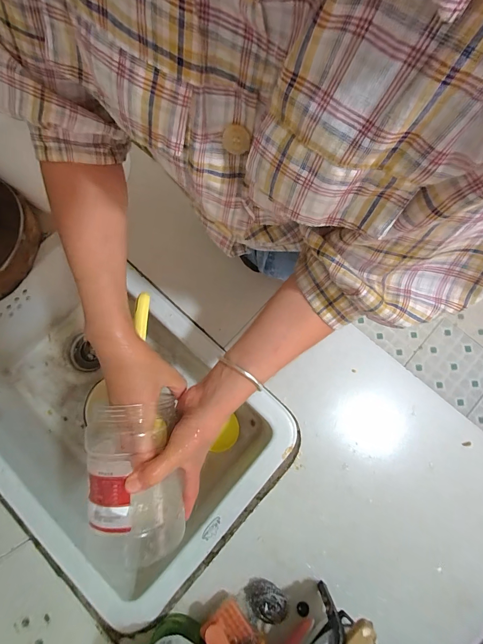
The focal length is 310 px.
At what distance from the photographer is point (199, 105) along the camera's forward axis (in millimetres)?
193

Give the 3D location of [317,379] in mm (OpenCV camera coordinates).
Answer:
(129, 98, 526)

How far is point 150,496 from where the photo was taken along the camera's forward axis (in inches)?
12.81

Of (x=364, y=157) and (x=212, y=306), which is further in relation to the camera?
(x=212, y=306)

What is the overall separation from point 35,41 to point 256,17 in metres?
0.174

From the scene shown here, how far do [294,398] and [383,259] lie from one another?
316mm

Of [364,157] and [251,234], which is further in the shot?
[251,234]

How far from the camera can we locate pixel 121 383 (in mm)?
315

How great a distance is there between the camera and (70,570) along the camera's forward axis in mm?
453

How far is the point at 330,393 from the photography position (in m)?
0.525

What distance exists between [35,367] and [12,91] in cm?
62.6

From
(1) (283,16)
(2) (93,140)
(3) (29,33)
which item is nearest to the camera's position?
(1) (283,16)

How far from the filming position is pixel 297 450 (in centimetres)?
50.1

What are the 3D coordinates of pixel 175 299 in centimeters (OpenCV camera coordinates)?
(-12.1, -4.1, 56.5)

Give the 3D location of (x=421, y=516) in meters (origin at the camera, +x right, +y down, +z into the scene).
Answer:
(0.284, 0.307, 0.486)

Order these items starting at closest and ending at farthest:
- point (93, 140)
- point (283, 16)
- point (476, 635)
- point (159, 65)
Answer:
point (283, 16) < point (159, 65) < point (93, 140) < point (476, 635)

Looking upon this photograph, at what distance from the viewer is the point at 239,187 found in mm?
248

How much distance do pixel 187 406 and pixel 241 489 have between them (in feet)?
0.762

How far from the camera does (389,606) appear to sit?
1.483 ft

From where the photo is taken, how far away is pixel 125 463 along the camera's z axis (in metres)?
0.300

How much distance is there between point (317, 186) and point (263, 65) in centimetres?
7.5

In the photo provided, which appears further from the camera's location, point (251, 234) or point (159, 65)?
point (251, 234)
